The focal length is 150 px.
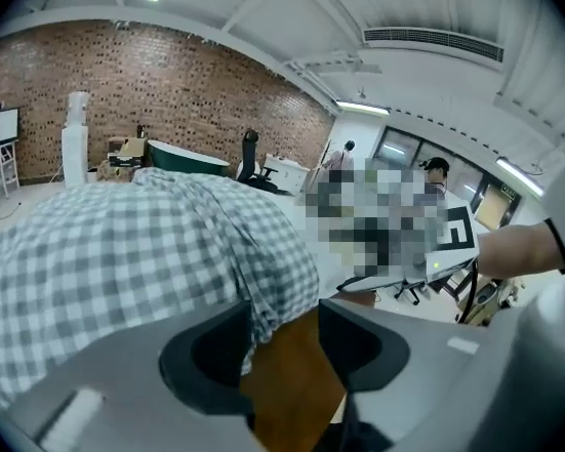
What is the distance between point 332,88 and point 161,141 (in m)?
4.006

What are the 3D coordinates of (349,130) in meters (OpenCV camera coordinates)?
(2.083, -3.015, 4.218)

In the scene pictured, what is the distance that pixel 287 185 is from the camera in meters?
3.906

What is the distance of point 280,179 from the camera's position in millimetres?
3682

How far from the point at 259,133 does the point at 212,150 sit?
109.7 centimetres

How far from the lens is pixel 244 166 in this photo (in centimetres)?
209.1

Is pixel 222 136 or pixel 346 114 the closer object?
pixel 222 136

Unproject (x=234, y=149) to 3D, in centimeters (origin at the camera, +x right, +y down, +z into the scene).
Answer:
(-98.0, -155.8, 289.9)

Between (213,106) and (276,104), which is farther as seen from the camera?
(276,104)

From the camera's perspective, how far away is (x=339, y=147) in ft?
14.631

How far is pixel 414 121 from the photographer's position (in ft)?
9.689

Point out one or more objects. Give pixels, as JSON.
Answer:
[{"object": "checked hem", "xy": [260, 309]}]

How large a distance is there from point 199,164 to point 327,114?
159.85 inches

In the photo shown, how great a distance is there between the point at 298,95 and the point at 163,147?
125.85 inches

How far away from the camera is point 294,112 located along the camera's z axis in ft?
10.876

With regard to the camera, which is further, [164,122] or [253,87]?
[253,87]

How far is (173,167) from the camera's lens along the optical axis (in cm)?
184.8

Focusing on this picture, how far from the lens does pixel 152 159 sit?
175.0 centimetres
